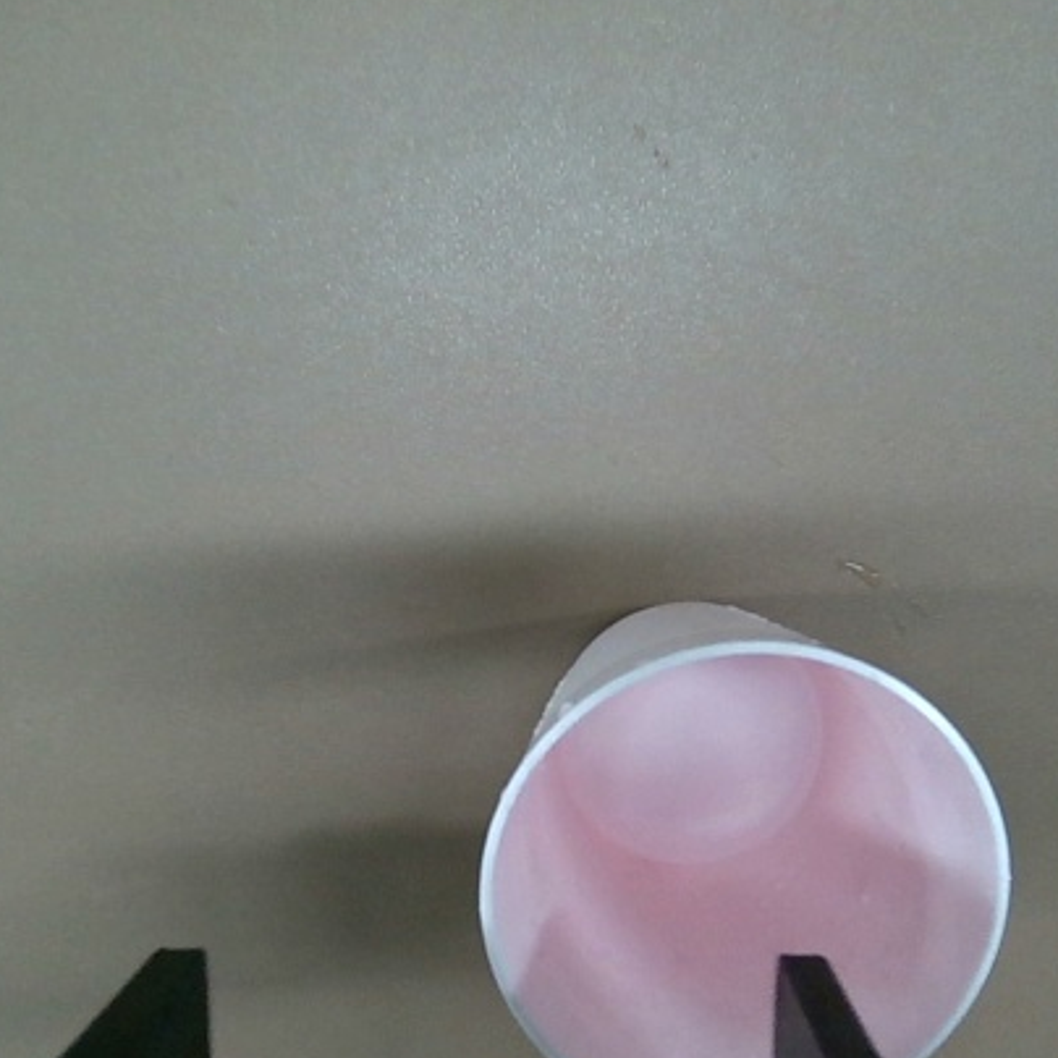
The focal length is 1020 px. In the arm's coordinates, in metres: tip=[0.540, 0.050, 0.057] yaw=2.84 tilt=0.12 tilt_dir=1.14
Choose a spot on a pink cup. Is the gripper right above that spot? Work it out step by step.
Pink cup: pixel (734, 797)
Spot straight below the gripper: (516, 813)
Error right in the picture: about 0.049 m
Error up in the picture: about 0.005 m
Picture right, in the arm's axes = (cos(yaw), sin(yaw)) = (cos(2.84), sin(2.84)) = (-0.955, 0.297)
Picture up, in the arm's axes = (-sin(yaw), cos(yaw)) = (-0.297, -0.955)
Move = error right * picture right + error up * picture up = 0.049 * (-0.955, 0.297) + 0.005 * (-0.297, -0.955) = (-0.048, 0.010) m
Goal = tip + move = (0.540, 0.050) + (-0.048, 0.010) = (0.492, 0.060) m
Length of the move = sqrt((-0.048)^2 + 0.010^2) = 0.049 m
Lined up (within 0.02 m)? 0.049 >= 0.02, so no
